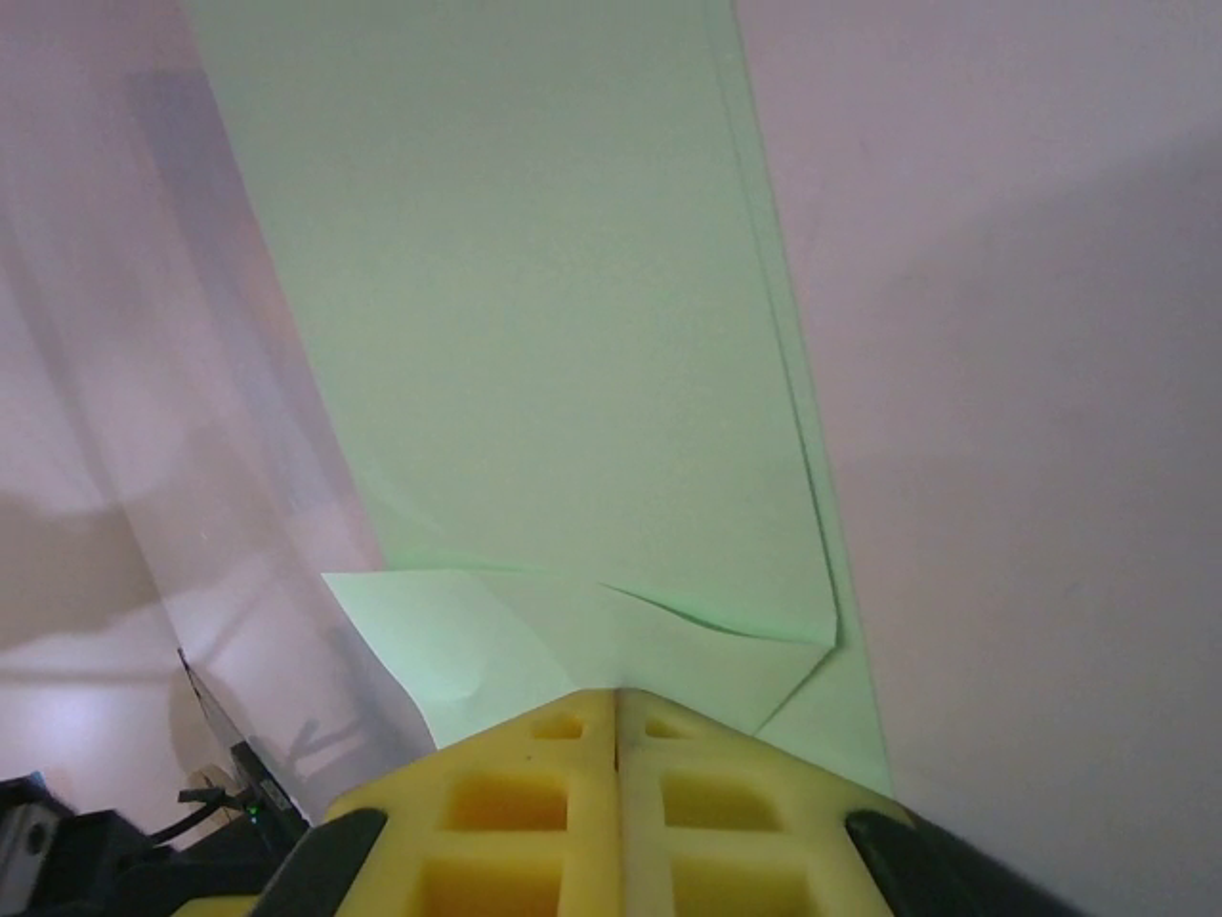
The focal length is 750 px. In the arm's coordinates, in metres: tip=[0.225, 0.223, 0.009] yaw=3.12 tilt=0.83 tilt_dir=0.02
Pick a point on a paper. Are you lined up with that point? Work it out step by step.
Paper: pixel (535, 344)
Spot straight below the gripper: (617, 727)
Offset right in the image ~ -0.012 m
Offset up in the image ~ 0.048 m
Image right, in the arm's axes = (cos(yaw), sin(yaw)) = (cos(3.12), sin(3.12)) = (-1.000, 0.022)
Image up, in the arm's axes = (-sin(yaw), cos(yaw)) = (-0.022, -1.000)
Move = offset right * image right + offset up * image up = -0.012 * (-1.000, 0.022) + 0.048 * (-0.022, -1.000) = (0.011, -0.048) m
Target = tip + move = (0.225, 0.223) + (0.011, -0.048) = (0.236, 0.175) m
Distance to move = sqrt(0.011**2 + (-0.048)**2) = 0.049 m
Lined up (within 0.02 m)? 0.049 >= 0.02, so no
